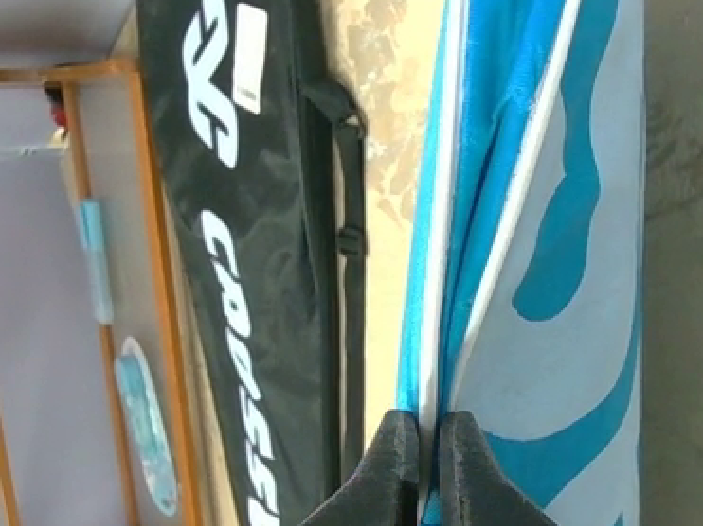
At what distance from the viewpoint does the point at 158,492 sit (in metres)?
0.771

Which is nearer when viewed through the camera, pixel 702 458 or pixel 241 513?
pixel 702 458

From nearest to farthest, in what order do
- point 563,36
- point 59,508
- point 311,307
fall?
point 563,36 → point 311,307 → point 59,508

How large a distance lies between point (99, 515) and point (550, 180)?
0.830 metres

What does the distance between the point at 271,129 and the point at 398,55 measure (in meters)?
0.108

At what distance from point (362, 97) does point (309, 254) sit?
3.92 inches

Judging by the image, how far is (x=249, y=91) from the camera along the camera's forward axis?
0.520 m

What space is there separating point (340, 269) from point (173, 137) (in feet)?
0.632

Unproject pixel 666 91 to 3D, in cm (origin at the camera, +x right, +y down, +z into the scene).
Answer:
(11.7, -6.4, 30.1)

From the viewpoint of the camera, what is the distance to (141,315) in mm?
746

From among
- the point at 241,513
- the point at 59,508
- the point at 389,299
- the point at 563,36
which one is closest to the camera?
the point at 563,36

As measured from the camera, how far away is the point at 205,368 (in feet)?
2.259

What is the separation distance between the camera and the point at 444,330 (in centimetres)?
14.0

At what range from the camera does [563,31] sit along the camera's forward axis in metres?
0.149

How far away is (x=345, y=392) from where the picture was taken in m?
0.514

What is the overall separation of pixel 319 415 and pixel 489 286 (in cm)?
39.6

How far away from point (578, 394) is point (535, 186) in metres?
0.053

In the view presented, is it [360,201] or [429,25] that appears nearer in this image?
[429,25]

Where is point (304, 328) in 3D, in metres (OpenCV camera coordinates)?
(-0.028, 0.042, 0.522)

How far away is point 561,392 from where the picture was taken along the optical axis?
171mm

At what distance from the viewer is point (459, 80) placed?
0.485ft

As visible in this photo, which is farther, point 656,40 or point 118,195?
point 118,195

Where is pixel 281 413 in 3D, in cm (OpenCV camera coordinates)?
(-4.6, 10.3, 56.2)
